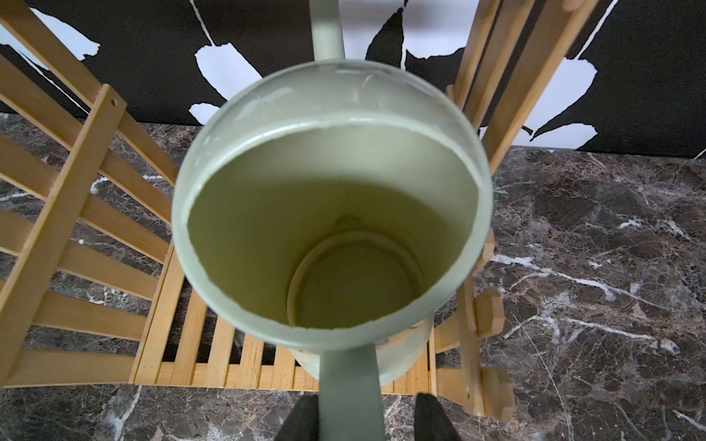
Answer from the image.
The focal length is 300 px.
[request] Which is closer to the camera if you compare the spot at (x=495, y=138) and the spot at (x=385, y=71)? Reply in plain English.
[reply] Between the spot at (x=385, y=71) and the spot at (x=495, y=138), the nearer to the camera turns out to be the spot at (x=385, y=71).
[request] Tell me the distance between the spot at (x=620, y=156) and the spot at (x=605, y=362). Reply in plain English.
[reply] The direct distance between the spot at (x=620, y=156) and the spot at (x=605, y=362) works out to 0.242 metres.
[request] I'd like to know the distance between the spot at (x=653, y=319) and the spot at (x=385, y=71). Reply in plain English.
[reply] From the spot at (x=653, y=319) to the spot at (x=385, y=71) it is 0.376 metres.
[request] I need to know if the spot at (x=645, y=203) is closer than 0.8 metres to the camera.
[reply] yes
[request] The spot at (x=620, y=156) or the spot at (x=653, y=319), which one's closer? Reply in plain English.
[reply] Between the spot at (x=653, y=319) and the spot at (x=620, y=156), the one that comes first in depth is the spot at (x=653, y=319).
